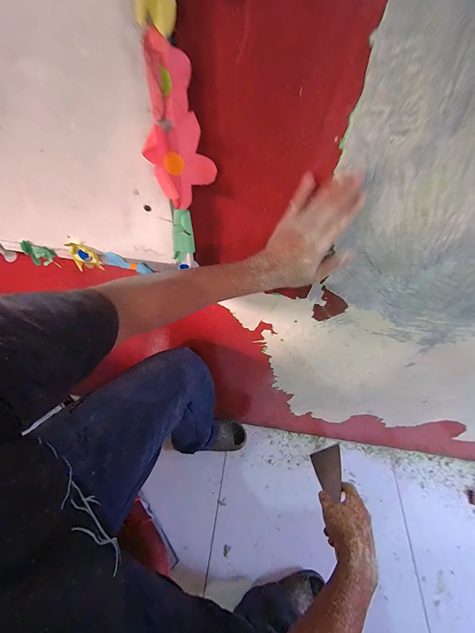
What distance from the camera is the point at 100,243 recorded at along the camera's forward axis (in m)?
0.437

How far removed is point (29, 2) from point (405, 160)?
37.6 centimetres

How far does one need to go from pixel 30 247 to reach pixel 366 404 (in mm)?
848

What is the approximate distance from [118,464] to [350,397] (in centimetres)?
58.9

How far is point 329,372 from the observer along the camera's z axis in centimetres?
66.6

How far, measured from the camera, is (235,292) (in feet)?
1.243

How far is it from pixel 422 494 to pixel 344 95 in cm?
113.5

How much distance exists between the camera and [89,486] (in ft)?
1.362

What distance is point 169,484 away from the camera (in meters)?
0.877

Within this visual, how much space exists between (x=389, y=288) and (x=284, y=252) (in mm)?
215

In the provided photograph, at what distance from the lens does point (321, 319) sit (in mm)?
519

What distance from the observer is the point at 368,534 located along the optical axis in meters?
0.390

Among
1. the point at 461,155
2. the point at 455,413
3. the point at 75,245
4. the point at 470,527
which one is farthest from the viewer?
the point at 470,527

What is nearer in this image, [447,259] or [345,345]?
[447,259]

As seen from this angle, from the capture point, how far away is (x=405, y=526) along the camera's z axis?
816mm

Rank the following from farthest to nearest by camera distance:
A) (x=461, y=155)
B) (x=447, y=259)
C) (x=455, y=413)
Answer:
(x=455, y=413)
(x=447, y=259)
(x=461, y=155)

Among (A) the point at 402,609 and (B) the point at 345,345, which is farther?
(A) the point at 402,609

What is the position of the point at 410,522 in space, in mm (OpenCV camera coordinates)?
(541, 643, 822)

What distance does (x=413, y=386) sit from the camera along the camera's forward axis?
25.55 inches

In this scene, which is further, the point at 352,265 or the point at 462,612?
the point at 462,612

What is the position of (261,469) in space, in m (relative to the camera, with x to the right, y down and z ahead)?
(0.083, 0.527, 0.908)

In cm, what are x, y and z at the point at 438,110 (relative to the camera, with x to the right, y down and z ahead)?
(20.3, -20.8, 26.6)

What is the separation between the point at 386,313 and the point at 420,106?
1.031ft
